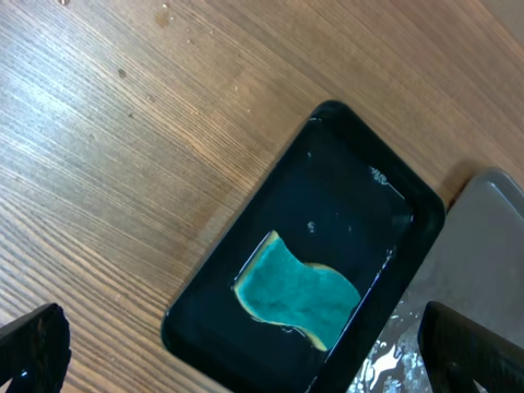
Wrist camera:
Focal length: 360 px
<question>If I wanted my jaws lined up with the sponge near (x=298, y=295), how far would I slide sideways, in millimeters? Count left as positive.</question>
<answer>-49</answer>
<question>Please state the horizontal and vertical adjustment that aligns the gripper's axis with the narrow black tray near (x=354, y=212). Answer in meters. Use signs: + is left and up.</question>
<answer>-0.117, -0.108</answer>
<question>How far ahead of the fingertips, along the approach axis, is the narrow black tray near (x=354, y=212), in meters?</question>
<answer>0.261</answer>
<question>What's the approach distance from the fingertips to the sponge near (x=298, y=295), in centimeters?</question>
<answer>17.8</answer>
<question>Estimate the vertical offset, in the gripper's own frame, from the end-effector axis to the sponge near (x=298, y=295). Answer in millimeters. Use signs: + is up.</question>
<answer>-148</answer>
